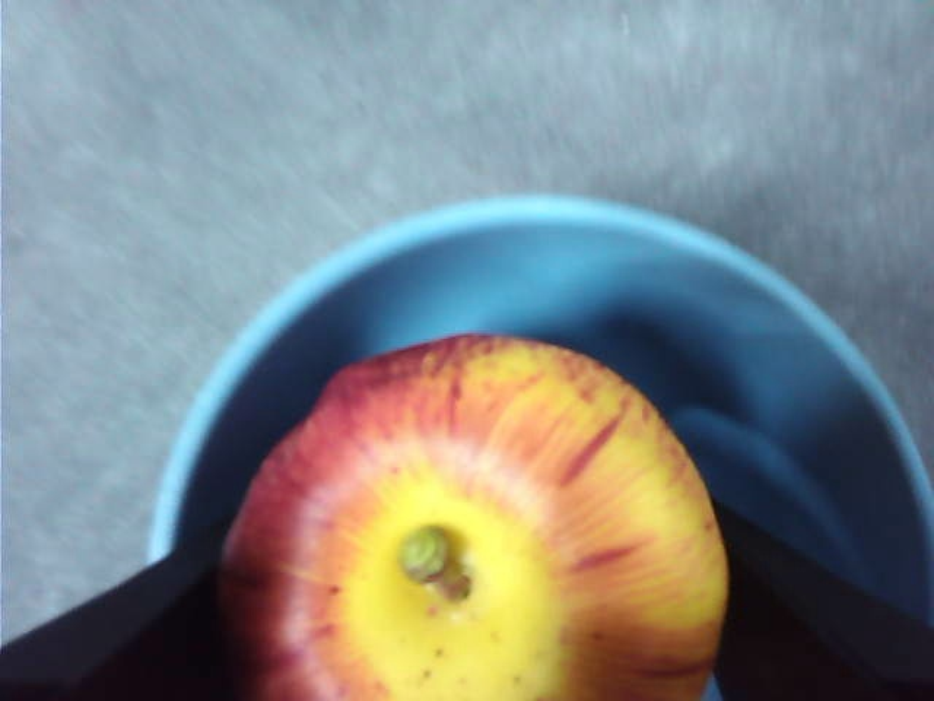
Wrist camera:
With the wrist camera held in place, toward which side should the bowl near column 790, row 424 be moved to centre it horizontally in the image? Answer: left
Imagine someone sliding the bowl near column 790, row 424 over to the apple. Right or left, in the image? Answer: left
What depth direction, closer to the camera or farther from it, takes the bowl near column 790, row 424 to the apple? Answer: closer
